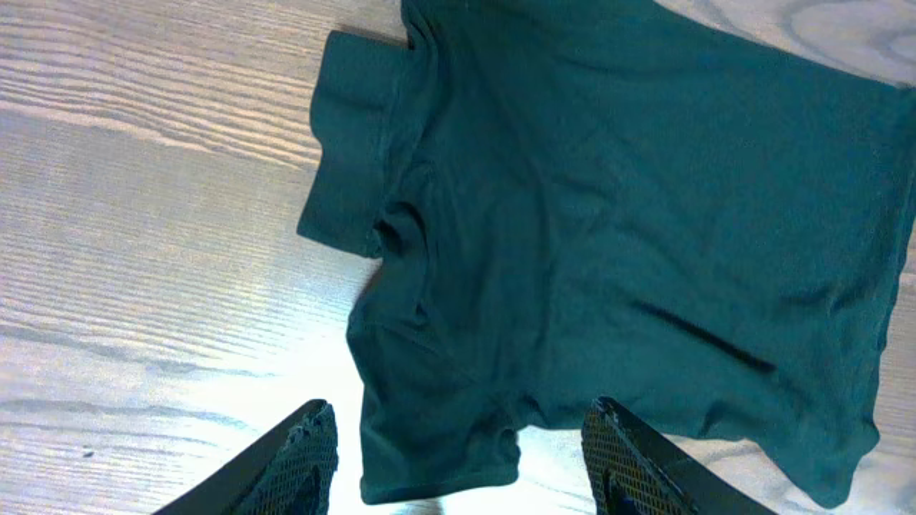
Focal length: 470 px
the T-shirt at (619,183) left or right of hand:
right
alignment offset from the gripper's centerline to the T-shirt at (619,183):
right 0.15 metres and down 0.06 metres
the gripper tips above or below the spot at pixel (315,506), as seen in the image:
above
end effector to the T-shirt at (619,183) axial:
0.36 metres
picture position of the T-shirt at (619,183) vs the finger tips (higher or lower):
higher
